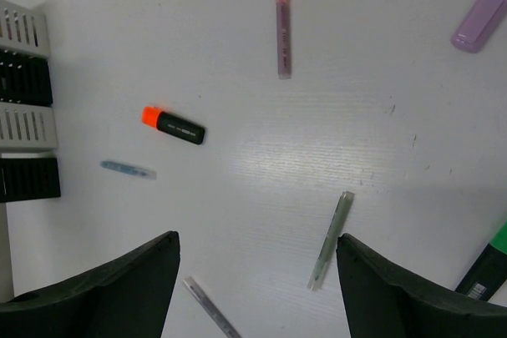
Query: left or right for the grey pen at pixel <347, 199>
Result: Right
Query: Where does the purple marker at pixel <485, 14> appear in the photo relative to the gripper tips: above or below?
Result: Above
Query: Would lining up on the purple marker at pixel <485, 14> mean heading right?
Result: Yes
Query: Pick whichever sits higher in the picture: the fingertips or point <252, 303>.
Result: The fingertips
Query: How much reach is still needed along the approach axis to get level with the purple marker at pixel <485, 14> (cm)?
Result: 21.4 cm
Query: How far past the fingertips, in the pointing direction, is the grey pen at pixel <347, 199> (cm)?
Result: 14.1 cm
